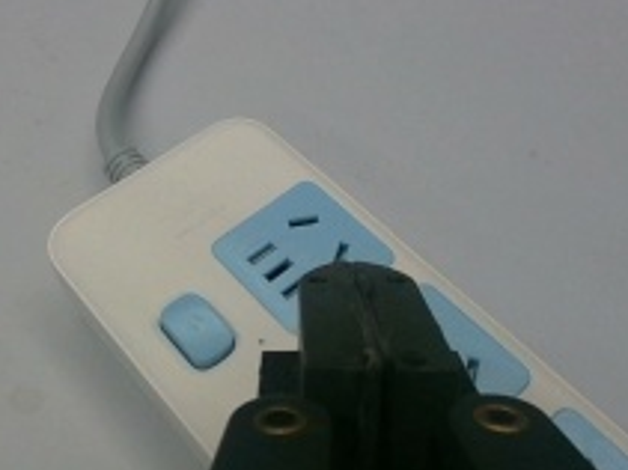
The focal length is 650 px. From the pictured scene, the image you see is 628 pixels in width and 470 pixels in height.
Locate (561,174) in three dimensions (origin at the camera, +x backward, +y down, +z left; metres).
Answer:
(-0.218, -0.020, -0.081)

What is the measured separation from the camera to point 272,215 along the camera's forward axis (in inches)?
6.58

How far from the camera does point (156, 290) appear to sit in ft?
0.51

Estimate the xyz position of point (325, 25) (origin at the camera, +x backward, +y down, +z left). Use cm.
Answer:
(-25.8, -8.1, -0.4)

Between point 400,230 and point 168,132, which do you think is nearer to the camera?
point 400,230

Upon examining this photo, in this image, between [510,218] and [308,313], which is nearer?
[308,313]

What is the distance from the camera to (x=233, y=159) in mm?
178

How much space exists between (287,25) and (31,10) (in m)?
0.10

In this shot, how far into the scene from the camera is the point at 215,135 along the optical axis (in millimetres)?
184

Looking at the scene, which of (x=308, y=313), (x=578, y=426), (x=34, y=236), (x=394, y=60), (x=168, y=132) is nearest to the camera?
(x=308, y=313)

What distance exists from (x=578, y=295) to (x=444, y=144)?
6.7 centimetres

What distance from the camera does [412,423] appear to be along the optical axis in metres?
0.07

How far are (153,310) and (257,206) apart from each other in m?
0.04

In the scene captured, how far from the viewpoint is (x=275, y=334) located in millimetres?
148

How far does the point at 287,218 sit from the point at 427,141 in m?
0.08

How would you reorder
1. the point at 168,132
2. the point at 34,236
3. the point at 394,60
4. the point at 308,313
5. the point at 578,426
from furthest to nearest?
the point at 394,60 > the point at 168,132 > the point at 34,236 > the point at 578,426 > the point at 308,313

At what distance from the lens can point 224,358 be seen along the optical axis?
0.14 m

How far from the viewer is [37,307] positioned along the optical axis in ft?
0.60

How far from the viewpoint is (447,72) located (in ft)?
0.80

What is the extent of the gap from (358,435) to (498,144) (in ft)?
0.55

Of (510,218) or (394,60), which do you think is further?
(394,60)

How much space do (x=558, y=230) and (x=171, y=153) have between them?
12.0 centimetres

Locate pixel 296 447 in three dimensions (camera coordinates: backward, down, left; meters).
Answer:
(-0.065, 0.022, 0.002)
